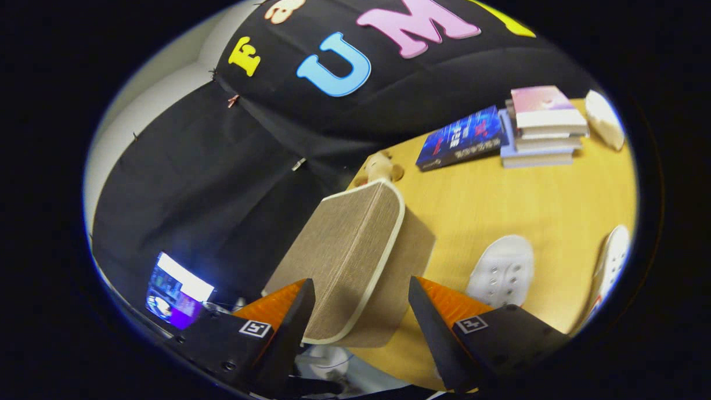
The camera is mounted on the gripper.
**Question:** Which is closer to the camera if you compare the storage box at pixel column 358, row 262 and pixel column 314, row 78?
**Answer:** storage box at pixel column 358, row 262

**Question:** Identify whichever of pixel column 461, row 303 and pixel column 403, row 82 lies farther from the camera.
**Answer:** pixel column 403, row 82

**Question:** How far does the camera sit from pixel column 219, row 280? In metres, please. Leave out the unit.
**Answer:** 0.782

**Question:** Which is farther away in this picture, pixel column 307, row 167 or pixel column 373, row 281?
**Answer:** pixel column 307, row 167

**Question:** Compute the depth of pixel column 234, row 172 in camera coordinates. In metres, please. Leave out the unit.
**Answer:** 0.982

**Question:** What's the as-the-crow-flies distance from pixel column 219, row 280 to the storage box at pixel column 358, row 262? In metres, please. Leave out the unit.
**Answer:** 1.059

